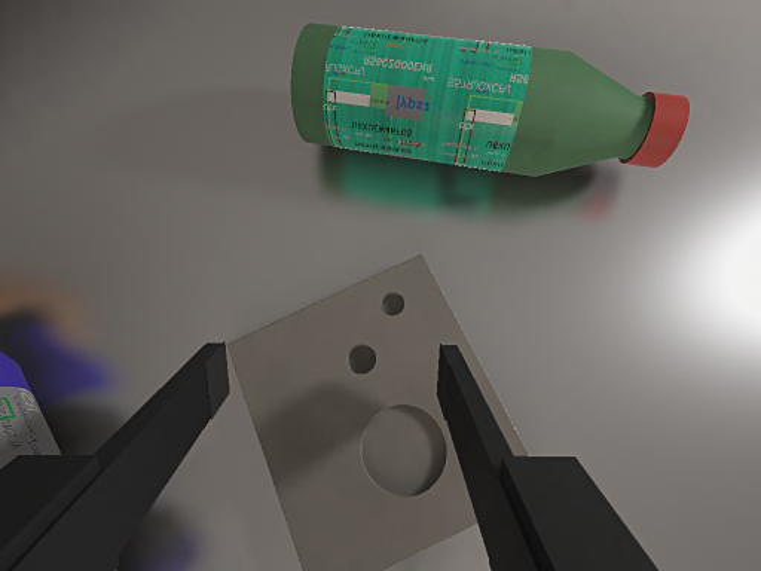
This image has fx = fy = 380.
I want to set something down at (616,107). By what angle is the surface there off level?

About 28 deg

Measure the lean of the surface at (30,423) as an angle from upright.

About 8 deg

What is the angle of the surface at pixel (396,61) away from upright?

About 80 deg

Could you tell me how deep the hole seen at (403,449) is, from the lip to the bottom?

About 0.3cm

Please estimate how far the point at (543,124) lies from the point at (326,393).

About 14.4cm

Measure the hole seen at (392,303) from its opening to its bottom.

About 0.4cm

